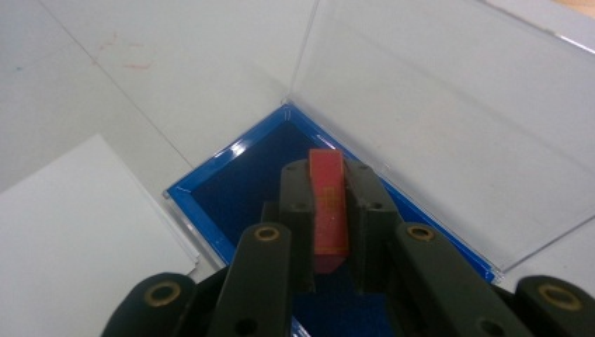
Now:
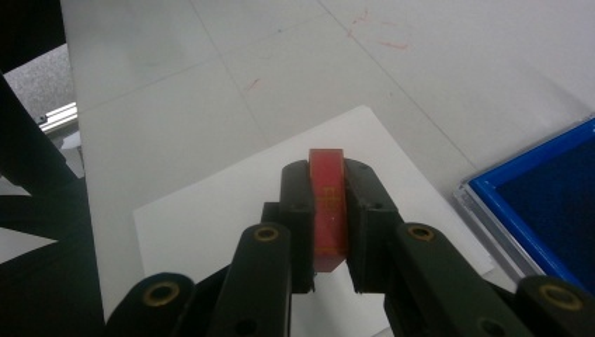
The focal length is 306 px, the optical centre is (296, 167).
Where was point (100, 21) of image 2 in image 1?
out of view
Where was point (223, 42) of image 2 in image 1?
out of view
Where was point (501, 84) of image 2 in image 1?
[231, 88]
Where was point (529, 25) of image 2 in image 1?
[262, 29]
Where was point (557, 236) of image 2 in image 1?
[234, 224]
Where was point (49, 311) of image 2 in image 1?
out of view
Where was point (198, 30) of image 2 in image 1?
out of view
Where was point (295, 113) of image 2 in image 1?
[25, 155]
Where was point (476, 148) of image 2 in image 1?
[200, 153]
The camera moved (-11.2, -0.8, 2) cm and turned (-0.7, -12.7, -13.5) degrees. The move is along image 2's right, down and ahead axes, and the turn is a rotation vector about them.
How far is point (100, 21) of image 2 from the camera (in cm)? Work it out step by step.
Same point in image 1: out of view, so can't triangulate
Depth by eye ≈ 25.8 cm
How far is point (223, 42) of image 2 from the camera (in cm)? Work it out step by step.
Same point in image 1: out of view, so can't triangulate
Depth by eye ≈ 23.1 cm
